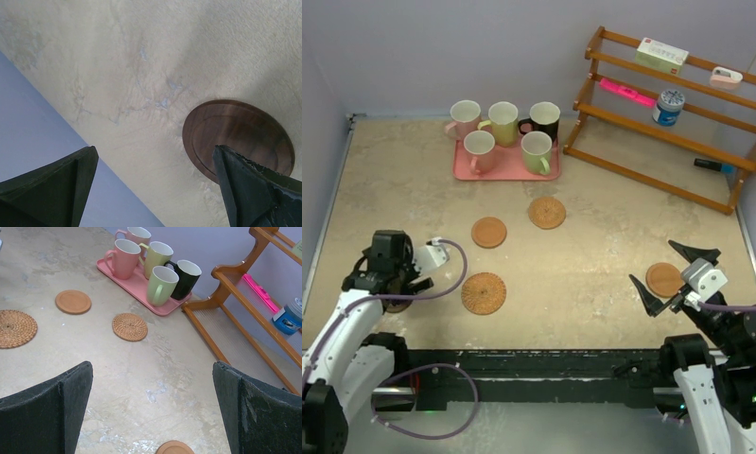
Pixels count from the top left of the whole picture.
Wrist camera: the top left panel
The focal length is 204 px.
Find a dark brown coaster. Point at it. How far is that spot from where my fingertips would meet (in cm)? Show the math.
Where the fingertips would meet: pixel (156, 149), depth ≈ 14.8 cm
Dark brown coaster: pixel (237, 133), depth ≈ 15.4 cm
Forward = object depth - fingertip depth = 15.4 - 14.8 = 0.6 cm
Right of the fingertips ≈ 6.2 cm
Down from the fingertips ≈ -1.2 cm
Total distance = √(forward² + right² + down²) = √(0.6² + 6.2² + (-1.2)²) = 6.3 cm
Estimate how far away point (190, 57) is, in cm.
15.0
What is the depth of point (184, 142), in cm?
19.1
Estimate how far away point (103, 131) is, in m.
0.279
